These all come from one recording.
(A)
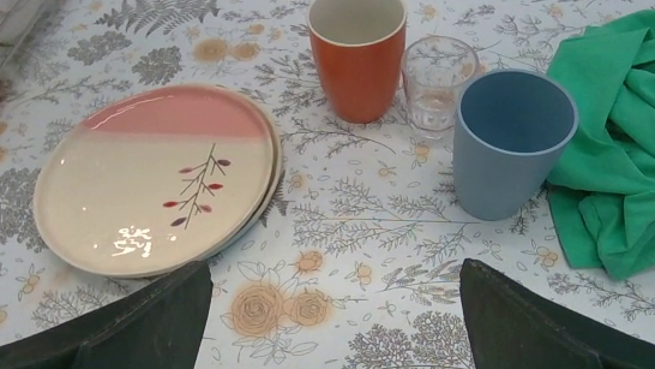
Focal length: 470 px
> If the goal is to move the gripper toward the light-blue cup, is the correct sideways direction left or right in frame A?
Right
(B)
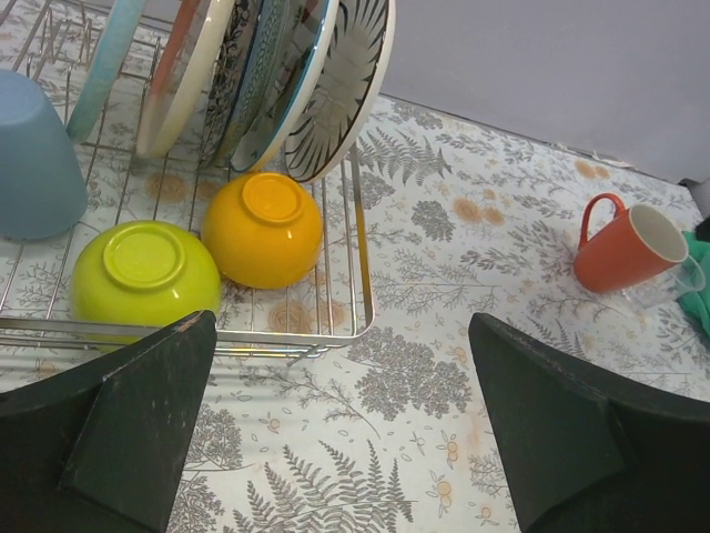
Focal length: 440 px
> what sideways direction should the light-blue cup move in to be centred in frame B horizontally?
Right
